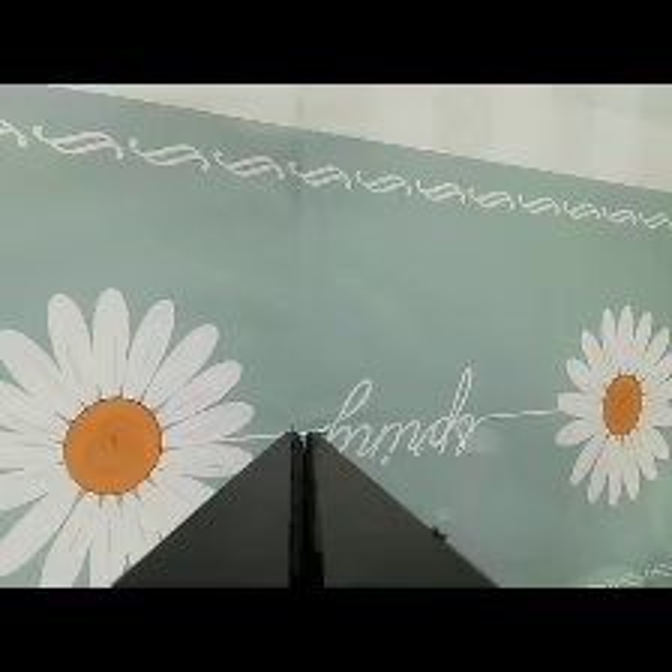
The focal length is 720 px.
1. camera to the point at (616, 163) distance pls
About 42.4 cm from the camera.
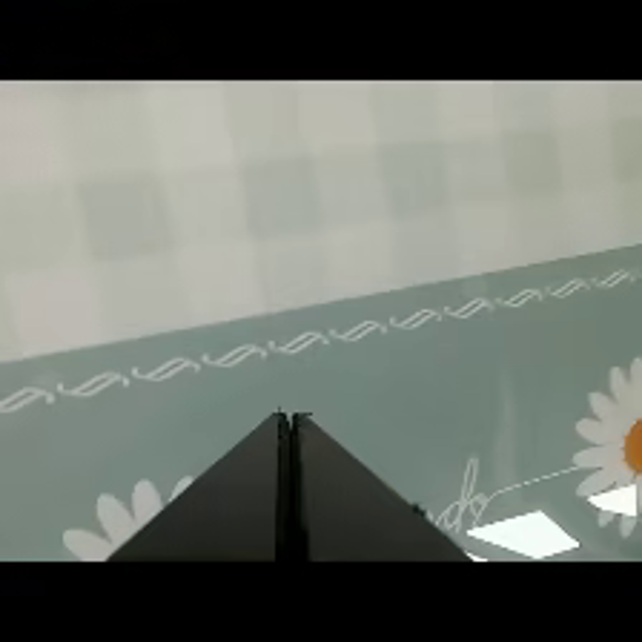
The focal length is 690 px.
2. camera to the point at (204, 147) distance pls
About 33.4 cm from the camera.
